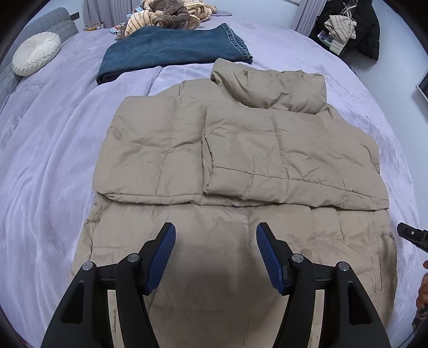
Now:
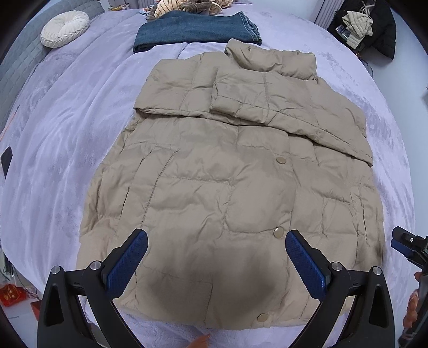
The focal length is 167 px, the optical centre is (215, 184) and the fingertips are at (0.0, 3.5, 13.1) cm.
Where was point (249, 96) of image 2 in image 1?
[258, 158]
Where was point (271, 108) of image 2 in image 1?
[292, 176]
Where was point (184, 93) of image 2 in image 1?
[161, 158]
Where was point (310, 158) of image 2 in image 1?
[335, 233]
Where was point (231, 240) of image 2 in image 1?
out of view
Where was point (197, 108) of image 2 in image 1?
[183, 190]
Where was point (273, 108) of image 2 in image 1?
[293, 174]
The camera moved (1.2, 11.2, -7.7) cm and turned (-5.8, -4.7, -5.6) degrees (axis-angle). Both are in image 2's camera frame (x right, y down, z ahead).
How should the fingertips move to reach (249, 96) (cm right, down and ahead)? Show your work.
Match in image 1: (258, 158)
Lens distortion: too large to triangulate
Estimated depth ≈ 25.7 cm
Right of the camera ≈ 5.8 cm
Down from the camera ≈ -15.3 cm
Offset = (right, down, depth) - fingertips = (5.8, -15.3, 25.7) - (0.0, 3.5, 13.1) = (5.8, -18.8, 12.6) cm
Is that point where the fingertips would close? no
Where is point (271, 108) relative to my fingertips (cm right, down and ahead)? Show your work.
Match in image 1: (292, 176)
Lens distortion: too large to triangulate
Estimated depth ≈ 25.2 cm
Right of the camera ≈ 9.6 cm
Down from the camera ≈ -12.9 cm
Offset = (right, down, depth) - fingertips = (9.6, -12.9, 25.2) - (0.0, 3.5, 13.1) = (9.6, -16.4, 12.1) cm
Is that point where the fingertips would close? no
